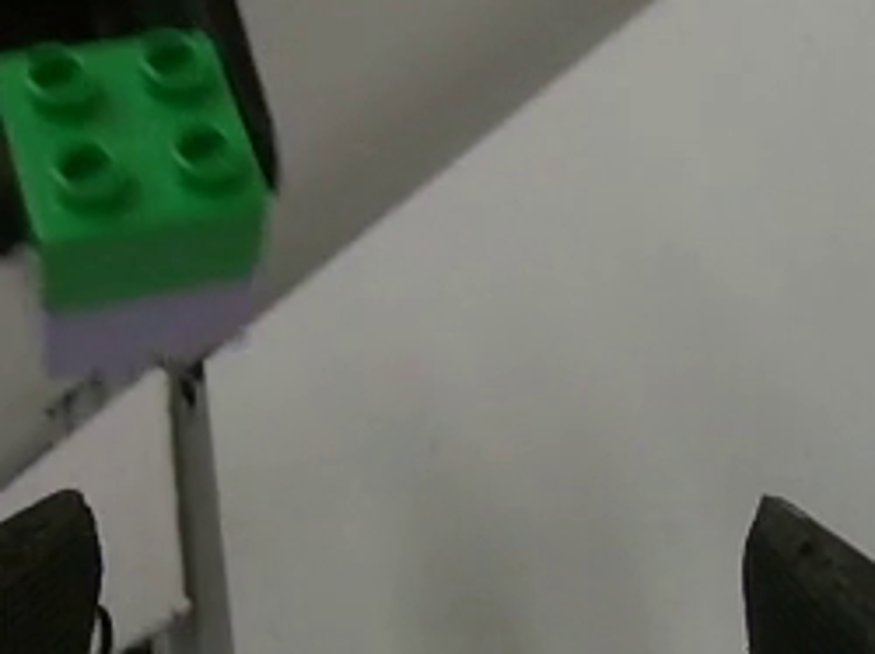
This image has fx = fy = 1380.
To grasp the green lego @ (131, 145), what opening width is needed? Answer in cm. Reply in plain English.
The real width of the green lego @ (131, 145) is roughly 3.0 centimetres.

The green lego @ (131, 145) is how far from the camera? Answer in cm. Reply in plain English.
As far as I can tell, the green lego @ (131, 145) is 18.8 centimetres from the camera.

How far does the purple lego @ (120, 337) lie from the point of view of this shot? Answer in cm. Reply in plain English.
The picture puts the purple lego @ (120, 337) at a depth of 20.2 centimetres.

